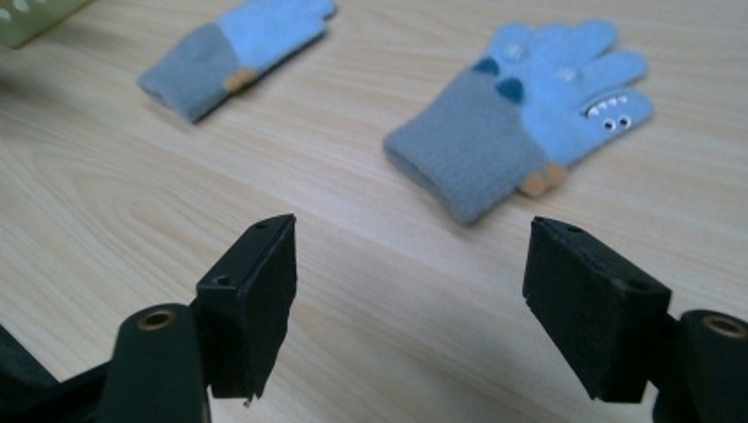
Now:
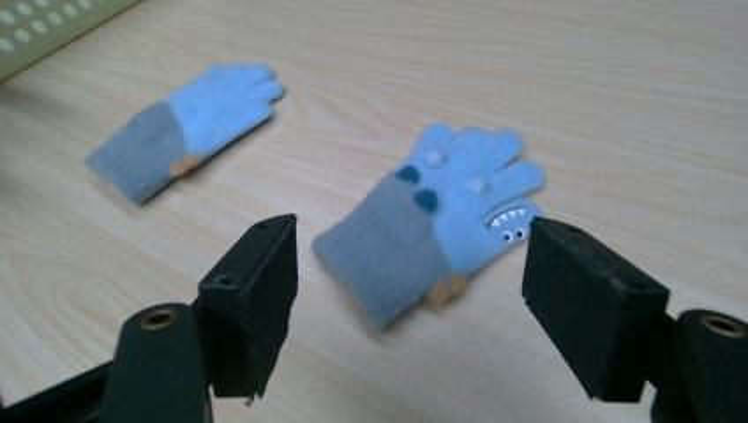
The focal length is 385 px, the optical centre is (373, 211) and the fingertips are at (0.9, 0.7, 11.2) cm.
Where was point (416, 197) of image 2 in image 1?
[499, 87]
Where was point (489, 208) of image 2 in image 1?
[584, 97]
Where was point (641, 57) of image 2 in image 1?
out of view
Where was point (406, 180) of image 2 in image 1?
[485, 73]
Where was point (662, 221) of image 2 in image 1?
out of view
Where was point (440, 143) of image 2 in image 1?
[518, 39]
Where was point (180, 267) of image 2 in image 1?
[240, 177]
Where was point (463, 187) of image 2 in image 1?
[551, 78]
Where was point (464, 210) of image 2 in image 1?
[555, 100]
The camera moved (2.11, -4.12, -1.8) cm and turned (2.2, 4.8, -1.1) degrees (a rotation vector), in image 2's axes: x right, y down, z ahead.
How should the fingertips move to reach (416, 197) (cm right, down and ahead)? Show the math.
Same point in image 1: (499, 87)
Lens distortion: small
With the camera's turn undone = (499, 87) rotated by (-2.2, -4.8, 1.1) degrees = (465, 108)
Parallax in y = 108 - 197 = -89 px
Pixels from centre = 108 - 211 = -103 px
Depth = (focal length * move down - pixels from centre * move ahead) / parallax = (385 * (-4.12) - (-103) * (-1.8)) / (-89) = (-1586.2 - 185.4) / (-89) = -1771.6 / (-89) = 19.9 cm
Right of the camera = (x - centre x) * depth / focal length = (416 - 373) * 19.9 / 385 = 2.2 cm
Down from the camera = (y - centre y) * depth / focal length = (197 - 211) * 19.9 / 385 = -0.7 cm
From the fingertips = (right, down, depth) - fingertips = (2.2, -0.7, 19.9) - (0.9, 0.7, 11.2) = (1.3, -1.4, 8.7) cm
Between the fingers? no
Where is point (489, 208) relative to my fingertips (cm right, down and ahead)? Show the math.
Same point in image 1: (584, 97)
Lens distortion: small
With the camera's turn undone = (584, 97) rotated by (-2.2, -4.8, 1.1) degrees = (544, 121)
Parallax in y = 121 - 208 = -87 px
Pixels from centre = 121 - 211 = -90 px
Depth = (focal length * move down - pixels from centre * move ahead) / parallax = (385 * (-4.12) - (-90) * (-1.8)) / (-87) = (-1586.2 - 162) / (-87) = -1748.2 / (-87) = 20.1 cm
Right of the camera = (x - centre x) * depth / focal length = (489 - 373) * 20.1 / 385 = 6.1 cm
Down from the camera = (y - centre y) * depth / focal length = (208 - 211) * 20.1 / 385 = -0.2 cm
From the fingertips = (right, down, depth) - fingertips = (6.1, -0.2, 20.1) - (0.9, 0.7, 11.2) = (5.2, -0.9, 8.9) cm
Between the fingers? no
